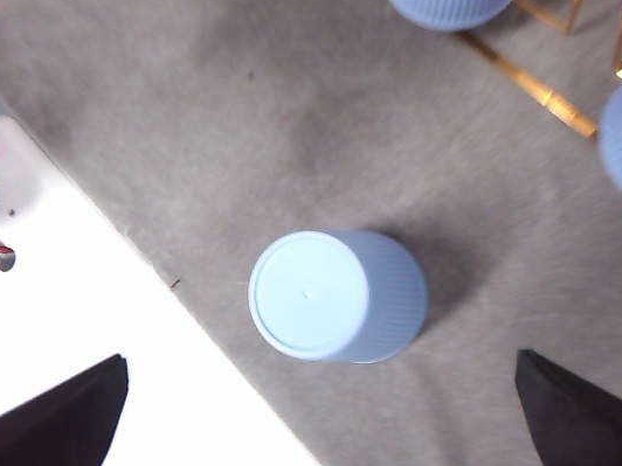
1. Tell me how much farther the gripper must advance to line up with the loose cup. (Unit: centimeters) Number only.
9.8
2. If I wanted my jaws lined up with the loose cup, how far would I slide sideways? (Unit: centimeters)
right: 0.6
